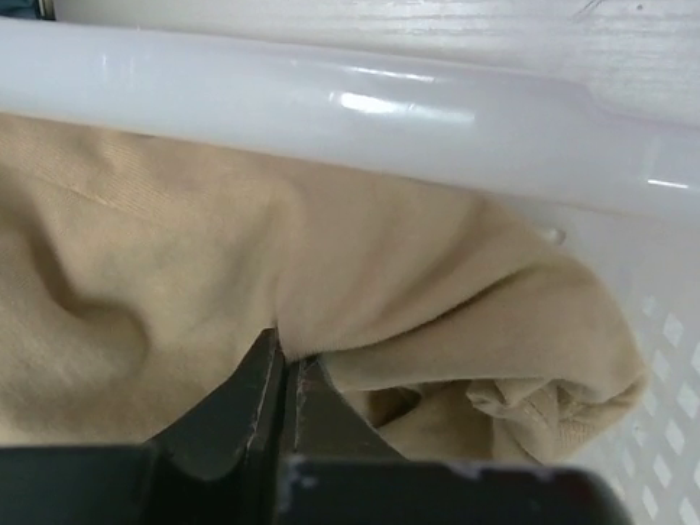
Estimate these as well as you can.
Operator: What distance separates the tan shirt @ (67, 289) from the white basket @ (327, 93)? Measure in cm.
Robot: It comes to 9.3 centimeters.
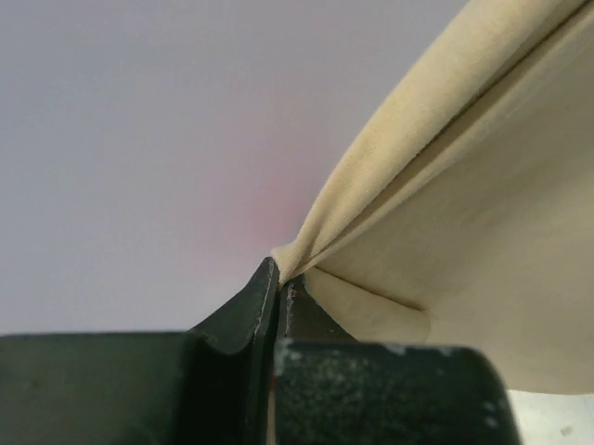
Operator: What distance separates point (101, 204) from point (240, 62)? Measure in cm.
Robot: It comes to 19.8 centimeters.
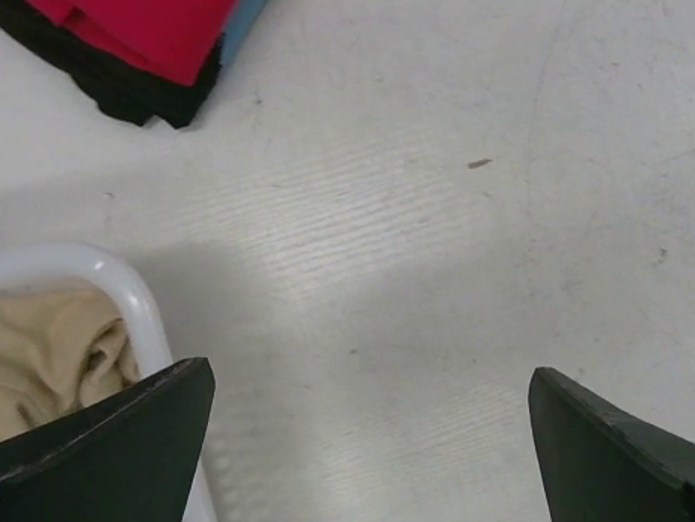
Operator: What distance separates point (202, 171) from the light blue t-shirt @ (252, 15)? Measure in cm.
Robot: It comes to 8.4 centimeters.
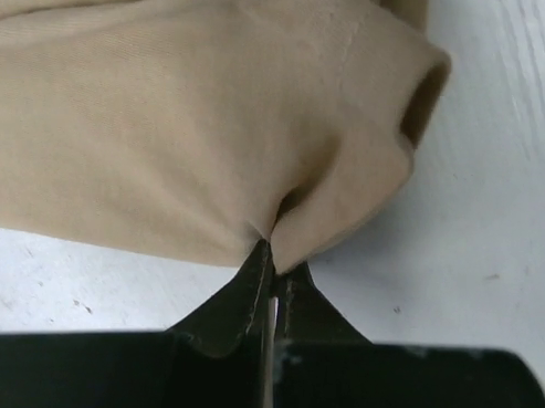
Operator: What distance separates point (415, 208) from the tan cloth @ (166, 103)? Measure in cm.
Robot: It comes to 8.2 centimeters.
